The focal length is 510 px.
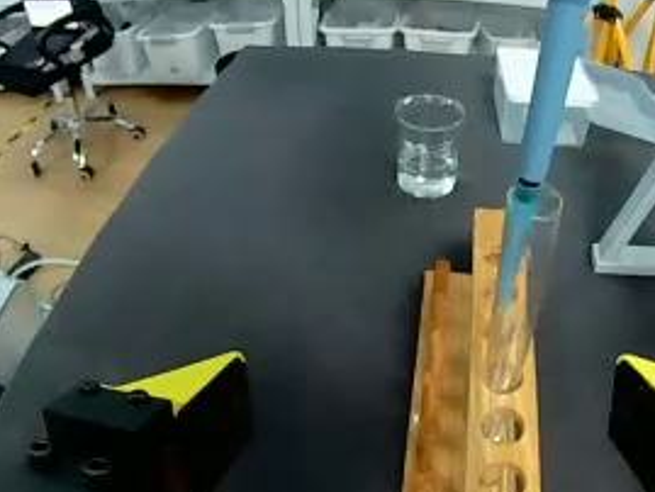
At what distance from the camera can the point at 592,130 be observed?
21.82 inches

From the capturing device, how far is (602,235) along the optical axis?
16.91 inches

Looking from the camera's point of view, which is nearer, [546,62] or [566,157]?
[546,62]

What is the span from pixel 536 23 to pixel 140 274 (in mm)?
2006

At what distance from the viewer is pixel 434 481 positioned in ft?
0.932

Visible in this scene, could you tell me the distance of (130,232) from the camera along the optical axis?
0.490 metres

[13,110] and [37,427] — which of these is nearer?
[37,427]

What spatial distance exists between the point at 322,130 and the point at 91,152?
5.796 feet

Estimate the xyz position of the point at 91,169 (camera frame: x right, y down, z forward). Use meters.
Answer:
(-0.948, -0.269, 1.875)

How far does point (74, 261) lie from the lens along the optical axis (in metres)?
1.567

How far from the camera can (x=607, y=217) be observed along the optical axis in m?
0.445

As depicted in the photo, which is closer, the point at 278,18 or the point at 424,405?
the point at 424,405

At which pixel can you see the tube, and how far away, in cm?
[534,252], 17.6 cm

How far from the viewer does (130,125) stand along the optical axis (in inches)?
79.66

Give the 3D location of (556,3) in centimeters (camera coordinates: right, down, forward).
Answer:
(6.0, -6.5, 11.6)

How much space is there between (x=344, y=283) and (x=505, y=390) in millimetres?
199

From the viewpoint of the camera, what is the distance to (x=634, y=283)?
0.383m

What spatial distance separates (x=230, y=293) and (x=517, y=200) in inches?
11.96
